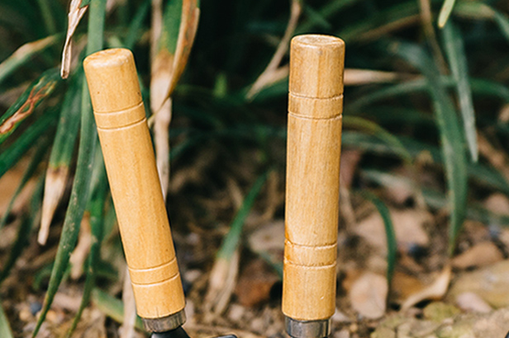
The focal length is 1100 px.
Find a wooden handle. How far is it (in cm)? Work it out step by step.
Pixel: (312, 178)
Opposite edges: (307, 319), (317, 35)
Apparent size = √((317 − 307)² + (319 − 35)²) = 284 px
Physical size ≈ 11.6 cm
Depth = focal length × physical size ÷ apparent size = 1100 × 11.6 ÷ 284 = 44.9 cm
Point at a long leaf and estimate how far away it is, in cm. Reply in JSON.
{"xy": [82, 165], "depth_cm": 49.0}
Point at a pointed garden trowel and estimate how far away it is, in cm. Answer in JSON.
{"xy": [311, 295], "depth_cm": 46.4}
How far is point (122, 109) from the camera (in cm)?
43.0
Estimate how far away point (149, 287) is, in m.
0.461
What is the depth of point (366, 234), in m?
0.638
